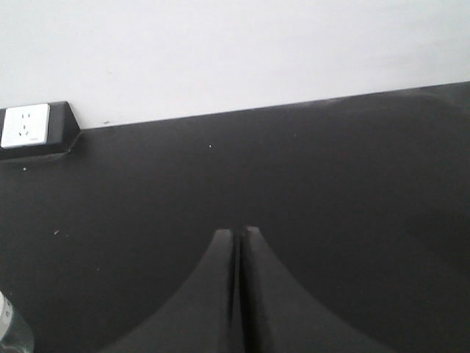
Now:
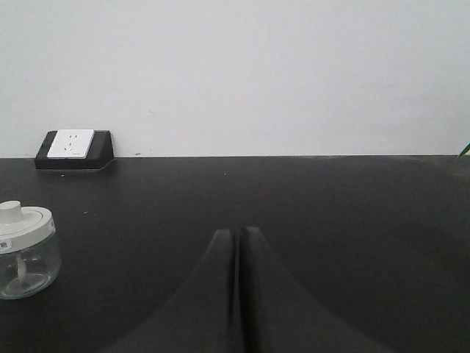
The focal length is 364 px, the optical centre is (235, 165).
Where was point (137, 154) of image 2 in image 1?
[106, 123]
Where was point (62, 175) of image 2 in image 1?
[24, 168]
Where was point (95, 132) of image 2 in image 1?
[51, 105]
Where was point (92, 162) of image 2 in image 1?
[56, 145]
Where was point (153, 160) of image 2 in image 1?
[126, 130]
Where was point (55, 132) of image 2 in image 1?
[3, 111]
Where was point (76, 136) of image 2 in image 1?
[29, 115]
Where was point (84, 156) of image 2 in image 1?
[43, 140]
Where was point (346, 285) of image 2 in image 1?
[363, 327]
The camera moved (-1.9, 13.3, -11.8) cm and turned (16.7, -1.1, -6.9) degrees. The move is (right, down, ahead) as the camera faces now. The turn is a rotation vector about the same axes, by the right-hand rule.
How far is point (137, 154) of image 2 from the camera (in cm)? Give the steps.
In image 1: (106, 123)
Lens distortion: small
Corrected for the turn = (106, 123) rotated by (-16.7, 1.1, 6.9) degrees = (113, 215)
Parallax in y = 215 − 154 = 61 px
Pixels from centre = 215 − 165 = 50 px
Depth = (focal length × move down − pixels from centre × move ahead) / parallax = (364 × 13.3 − 50 × (-11.8)) / 61 = (4841.2 − (-590)) / 61 = 5431.2 / 61 = 89.0 cm
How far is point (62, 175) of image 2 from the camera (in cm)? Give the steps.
In image 1: (24, 168)
Lens distortion: small
Corrected for the turn = (24, 168) rotated by (-16.7, 1.1, 6.9) degrees = (21, 250)
Parallax in y = 250 − 175 = 75 px
Pixels from centre = 250 − 165 = 85 px
Depth = (focal length × move down − pixels from centre × move ahead) / parallax = (364 × 13.3 − 85 × (-11.8)) / 75 = (4841.2 − (-1003)) / 75 = 5844.2 / 75 = 77.9 cm
